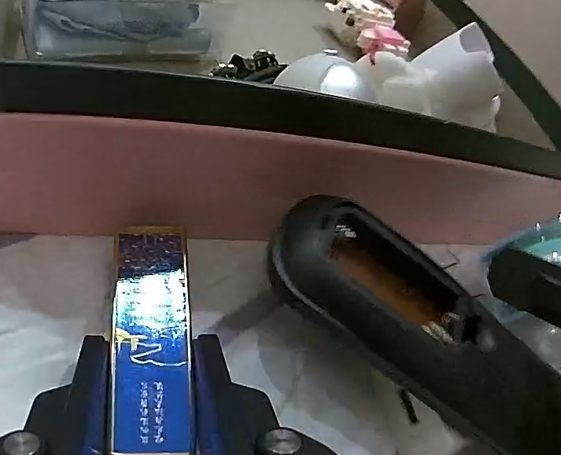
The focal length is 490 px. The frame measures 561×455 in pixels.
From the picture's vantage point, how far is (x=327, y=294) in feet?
0.401

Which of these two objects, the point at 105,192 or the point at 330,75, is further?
the point at 330,75

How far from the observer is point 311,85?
0.517 ft

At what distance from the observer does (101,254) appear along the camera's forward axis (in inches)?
5.30

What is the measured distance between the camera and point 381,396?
5.76 inches

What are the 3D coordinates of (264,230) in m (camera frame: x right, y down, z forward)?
(-0.005, 0.001, 0.158)

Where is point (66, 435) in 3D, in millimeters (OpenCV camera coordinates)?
(-36, 37, 74)

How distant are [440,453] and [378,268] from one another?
6.7 cm

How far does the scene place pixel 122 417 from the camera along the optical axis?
9.6 cm

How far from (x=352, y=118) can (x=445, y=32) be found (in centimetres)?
23.1

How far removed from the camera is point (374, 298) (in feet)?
0.412

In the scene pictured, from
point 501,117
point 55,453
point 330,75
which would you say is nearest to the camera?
point 55,453

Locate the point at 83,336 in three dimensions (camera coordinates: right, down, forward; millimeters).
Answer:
(-51, 29, 117)

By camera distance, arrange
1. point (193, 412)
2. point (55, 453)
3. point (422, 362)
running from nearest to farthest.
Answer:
point (55, 453), point (193, 412), point (422, 362)

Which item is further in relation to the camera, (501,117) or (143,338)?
(501,117)

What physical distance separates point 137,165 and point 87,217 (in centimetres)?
2.4

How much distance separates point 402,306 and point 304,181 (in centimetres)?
4.6

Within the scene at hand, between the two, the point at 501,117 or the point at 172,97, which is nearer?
the point at 172,97

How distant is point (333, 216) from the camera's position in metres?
0.138

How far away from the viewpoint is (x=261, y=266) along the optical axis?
0.516 feet

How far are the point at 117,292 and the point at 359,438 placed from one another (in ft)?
0.273

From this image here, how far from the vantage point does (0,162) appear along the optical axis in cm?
10.4

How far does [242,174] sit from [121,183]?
0.109 feet
